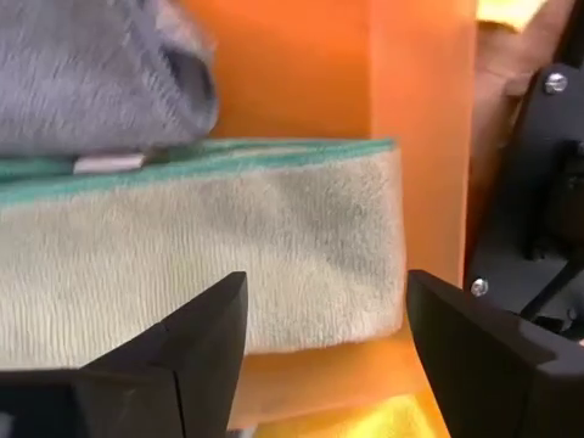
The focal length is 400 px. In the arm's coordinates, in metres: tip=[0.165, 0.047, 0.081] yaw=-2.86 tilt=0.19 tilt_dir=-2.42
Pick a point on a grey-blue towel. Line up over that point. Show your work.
Grey-blue towel: at (45, 73)
Going straight down, the gripper lands at: (296, 231)
Error right in the image ≈ -0.085 m
Error up in the image ≈ 0.059 m
Image right, in the arm's axes = (cos(yaw), sin(yaw)) = (cos(-2.86), sin(-2.86)) = (-0.961, -0.278)
Image up, in the arm's axes = (-sin(yaw), cos(yaw)) = (0.278, -0.961)
Move = error right · image right + error up · image up = -0.085 · (-0.961, -0.278) + 0.059 · (0.278, -0.961) = (0.098, -0.033) m
New position = tip + move = (0.165, 0.047) + (0.098, -0.033) = (0.263, 0.014) m
Length of the move = √(0.098² + (-0.033)²) = 0.103 m
Lined up to begin with (within 0.02 m)? 0.103 ≥ 0.02, so no
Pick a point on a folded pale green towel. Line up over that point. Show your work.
Folded pale green towel: at (142, 257)
Going straight down, the gripper lands at: (296, 231)
Error right in the image ≈ -0.059 m
Error up in the image ≈ -0.005 m
Image right, in the arm's axes = (cos(yaw), sin(yaw)) = (cos(-2.86), sin(-2.86)) = (-0.961, -0.278)
Image up, in the arm's axes = (-sin(yaw), cos(yaw)) = (0.278, -0.961)
Move = error right · image right + error up · image up = -0.059 · (-0.961, -0.278) + (-0.005) · (0.278, -0.961) = (0.055, 0.021) m
New position = tip + move = (0.165, 0.047) + (0.055, 0.021) = (0.220, 0.068) m
Length of the move = √(0.055² + 0.021²) = 0.059 m
Lined up to begin with (within 0.02 m)? 0.059 ≥ 0.02, so no
